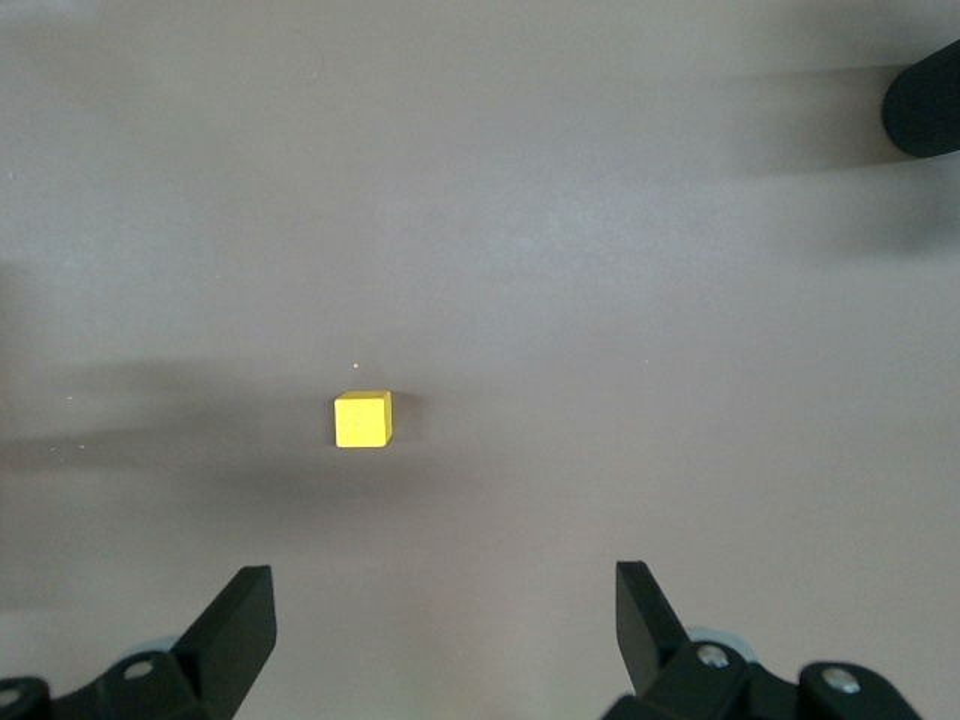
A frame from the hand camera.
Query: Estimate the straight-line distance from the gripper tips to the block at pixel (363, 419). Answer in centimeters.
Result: 41.6 centimeters
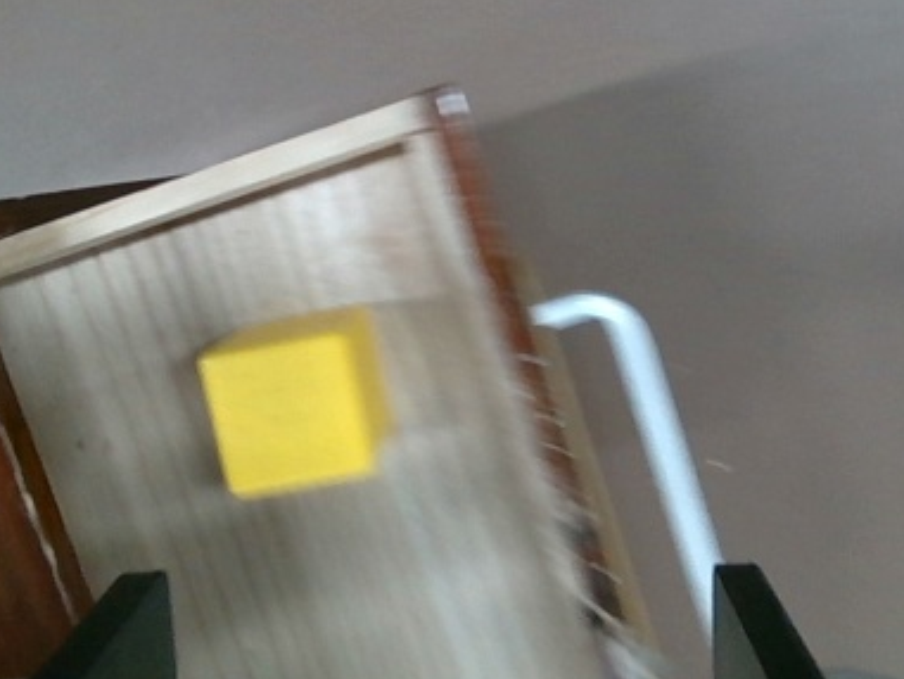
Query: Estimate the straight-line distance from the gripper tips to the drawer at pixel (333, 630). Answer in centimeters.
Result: 20.8 centimeters
